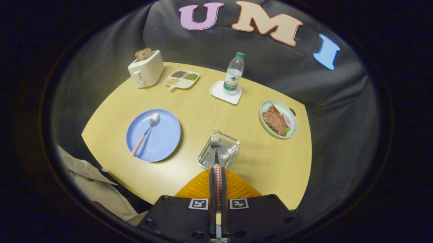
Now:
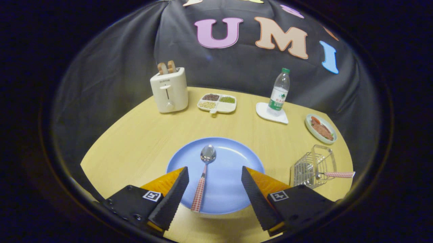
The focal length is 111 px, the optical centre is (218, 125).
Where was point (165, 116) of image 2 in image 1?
[140, 91]
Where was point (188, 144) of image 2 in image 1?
[143, 113]
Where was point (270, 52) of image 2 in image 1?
[248, 34]
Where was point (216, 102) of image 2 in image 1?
[180, 78]
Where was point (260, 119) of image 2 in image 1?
[211, 96]
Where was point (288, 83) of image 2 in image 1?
[242, 66]
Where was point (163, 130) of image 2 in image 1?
[136, 102]
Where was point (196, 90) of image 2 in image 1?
[173, 66]
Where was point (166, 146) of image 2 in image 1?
[134, 114]
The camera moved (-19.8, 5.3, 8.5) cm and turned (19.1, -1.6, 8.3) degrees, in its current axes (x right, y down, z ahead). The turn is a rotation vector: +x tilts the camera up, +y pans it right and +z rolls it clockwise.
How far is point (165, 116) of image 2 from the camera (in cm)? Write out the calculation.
Same point in image 1: (140, 91)
Lens distortion: too large to triangulate
Estimated depth ≈ 40.7 cm
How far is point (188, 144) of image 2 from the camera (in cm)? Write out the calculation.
Same point in image 1: (143, 113)
Lens distortion: too large to triangulate
Estimated depth ≈ 26.5 cm
